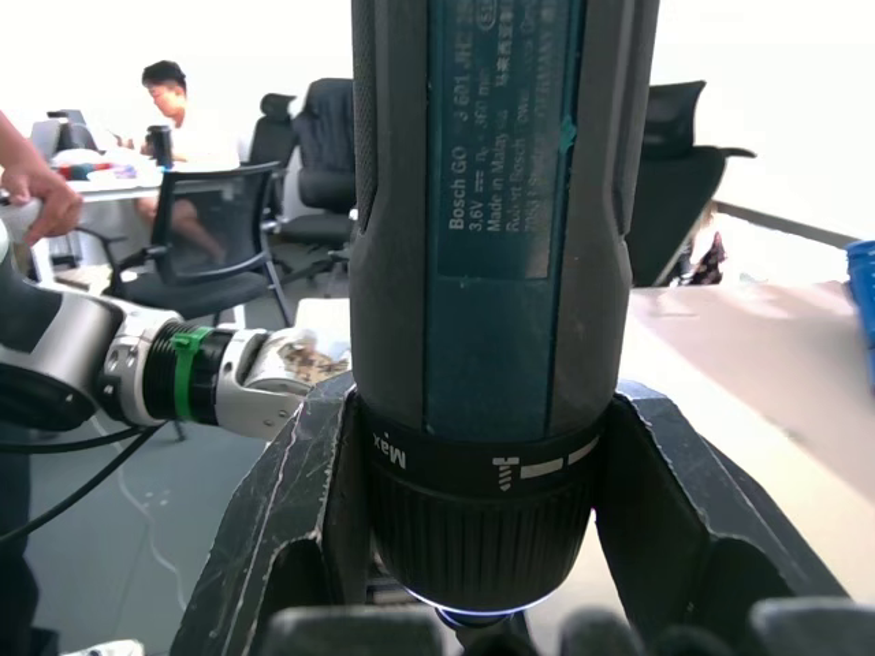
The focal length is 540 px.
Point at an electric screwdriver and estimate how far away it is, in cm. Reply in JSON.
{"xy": [496, 164], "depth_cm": 5.8}
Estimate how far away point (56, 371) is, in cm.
28.1
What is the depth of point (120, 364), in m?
0.299
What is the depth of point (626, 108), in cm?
6.0
